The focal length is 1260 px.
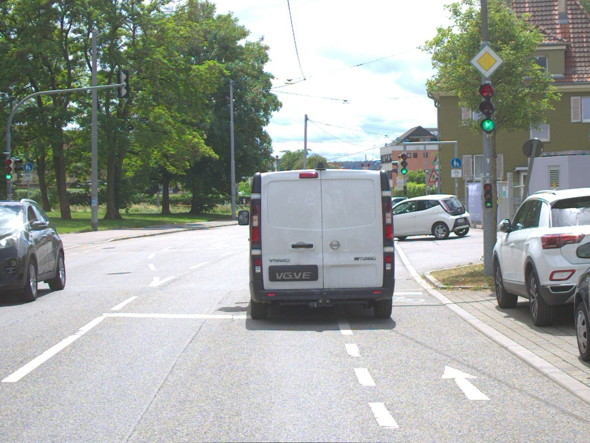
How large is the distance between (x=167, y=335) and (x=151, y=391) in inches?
173

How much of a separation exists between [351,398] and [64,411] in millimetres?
2256

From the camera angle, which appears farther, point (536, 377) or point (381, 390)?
point (536, 377)

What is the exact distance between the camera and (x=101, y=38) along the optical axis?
71.6 metres

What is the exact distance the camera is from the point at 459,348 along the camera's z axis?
13.3 meters

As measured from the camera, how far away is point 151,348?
1318 centimetres

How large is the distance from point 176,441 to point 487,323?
8083 mm

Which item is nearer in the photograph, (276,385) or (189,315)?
(276,385)

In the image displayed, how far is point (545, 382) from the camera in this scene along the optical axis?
10896mm

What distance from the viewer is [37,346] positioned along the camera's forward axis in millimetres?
13289

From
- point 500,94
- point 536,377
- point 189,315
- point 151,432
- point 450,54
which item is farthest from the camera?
point 450,54

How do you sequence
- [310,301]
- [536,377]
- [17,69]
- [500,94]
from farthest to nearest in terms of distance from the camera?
[17,69] > [500,94] > [310,301] > [536,377]

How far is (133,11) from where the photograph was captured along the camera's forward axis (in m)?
74.2

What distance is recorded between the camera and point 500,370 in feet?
37.9

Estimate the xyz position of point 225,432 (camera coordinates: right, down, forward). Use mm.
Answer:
(-466, 1404, 8457)

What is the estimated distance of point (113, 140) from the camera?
72.4 metres

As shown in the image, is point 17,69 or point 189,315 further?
point 17,69

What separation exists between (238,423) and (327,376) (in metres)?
2.41

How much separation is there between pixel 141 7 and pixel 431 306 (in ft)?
189

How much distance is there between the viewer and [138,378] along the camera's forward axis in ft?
36.1

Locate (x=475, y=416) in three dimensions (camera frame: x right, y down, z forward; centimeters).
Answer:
(129, 138, 907)

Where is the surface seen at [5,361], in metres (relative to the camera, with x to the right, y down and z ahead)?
(-2.75, 1.32, 12.00)

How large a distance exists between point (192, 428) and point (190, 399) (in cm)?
121
